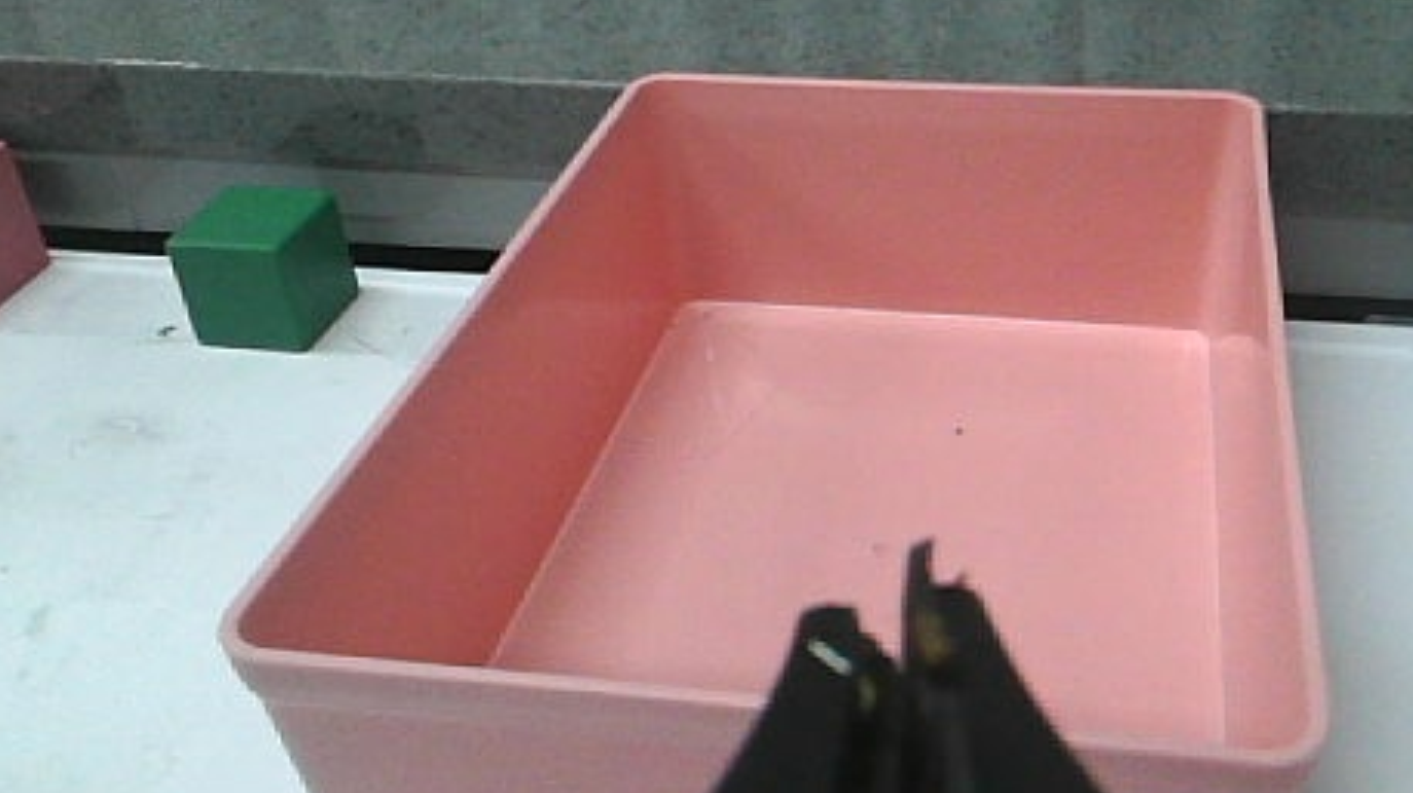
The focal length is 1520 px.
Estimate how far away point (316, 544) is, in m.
0.37
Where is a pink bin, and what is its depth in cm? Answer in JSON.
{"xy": [809, 322], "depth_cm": 61.5}
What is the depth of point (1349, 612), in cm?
47.3
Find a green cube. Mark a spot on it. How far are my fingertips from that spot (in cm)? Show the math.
Where the fingertips would meet: pixel (905, 717), depth ≈ 11.7 cm
Green cube: pixel (263, 260), depth ≈ 59.7 cm
Forward = object depth − fingertip depth = 59.7 − 11.7 = 48.0 cm
Right of the fingertips ≈ -23.9 cm
Down from the fingertips ≈ -4.8 cm
Distance = √(forward² + right² + down²) = √(48.0² + (-23.9)² + (-4.8)²) = 53.8 cm
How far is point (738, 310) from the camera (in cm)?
62.5
